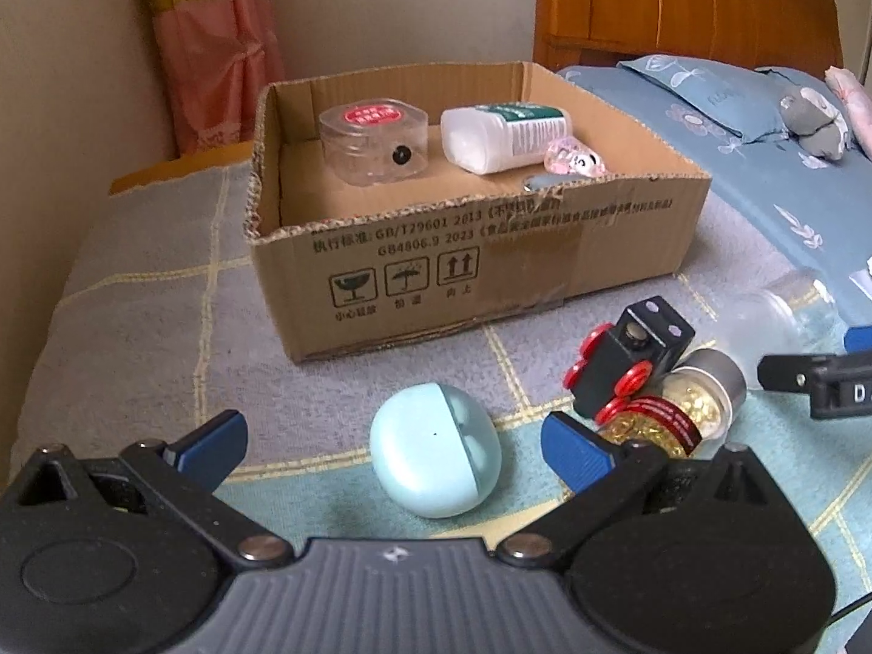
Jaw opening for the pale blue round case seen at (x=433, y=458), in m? 0.052 meters.
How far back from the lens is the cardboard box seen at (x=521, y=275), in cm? 21.8 centimeters.
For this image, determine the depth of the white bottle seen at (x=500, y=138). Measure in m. 0.285 meters.
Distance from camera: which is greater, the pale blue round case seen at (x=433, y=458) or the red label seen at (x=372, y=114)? The red label.
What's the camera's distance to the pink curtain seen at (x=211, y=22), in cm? 63.7 centimeters.
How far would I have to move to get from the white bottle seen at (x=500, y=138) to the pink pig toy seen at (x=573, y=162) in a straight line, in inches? 2.1 inches.
